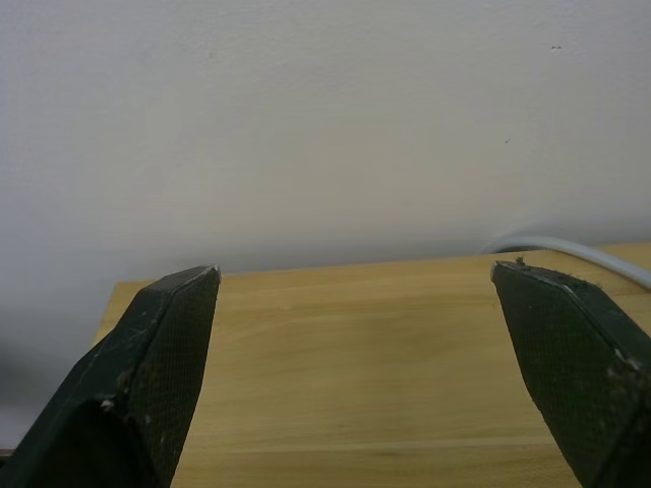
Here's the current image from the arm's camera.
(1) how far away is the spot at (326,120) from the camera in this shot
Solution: 289 millimetres
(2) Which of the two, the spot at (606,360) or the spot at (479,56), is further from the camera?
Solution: the spot at (479,56)
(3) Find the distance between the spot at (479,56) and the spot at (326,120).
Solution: 108 millimetres
